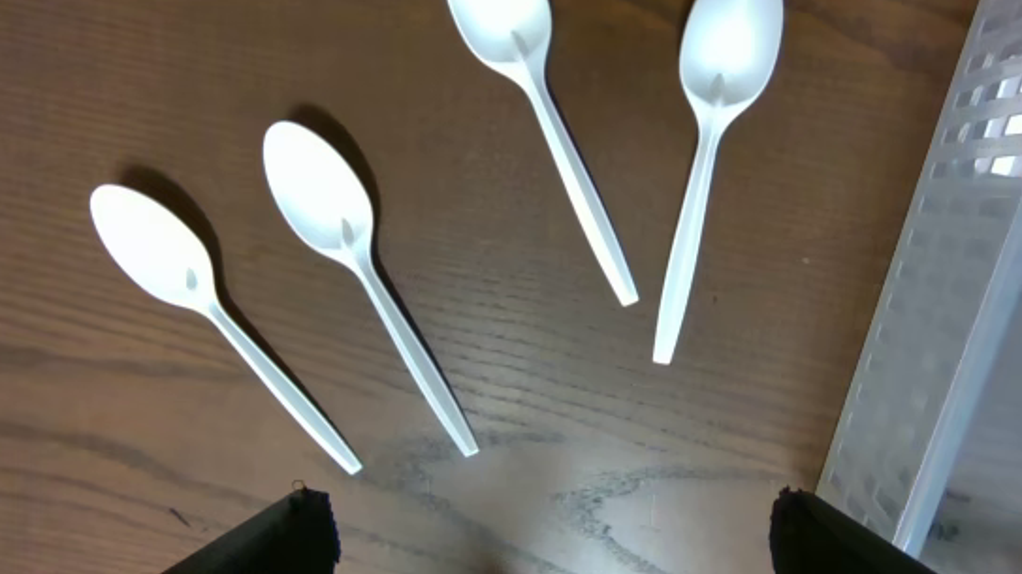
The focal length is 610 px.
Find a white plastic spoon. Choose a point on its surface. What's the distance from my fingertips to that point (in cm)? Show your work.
Where the fingertips would meet: at (538, 524), depth: about 9.5 cm
White plastic spoon: at (157, 249), depth: about 27.0 cm
Forward = object depth - fingertip depth = 27.0 - 9.5 = 17.5 cm
Right of the fingertips: about -17.2 cm
Down from the fingertips: about -6.0 cm
Total distance = sqrt(forward^2 + right^2 + down^2) = sqrt(17.5^2 + (-17.2)^2 + (-6.0)^2) = 25.3 cm
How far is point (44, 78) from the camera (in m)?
0.268
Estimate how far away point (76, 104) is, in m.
0.270
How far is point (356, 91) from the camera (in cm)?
26.0
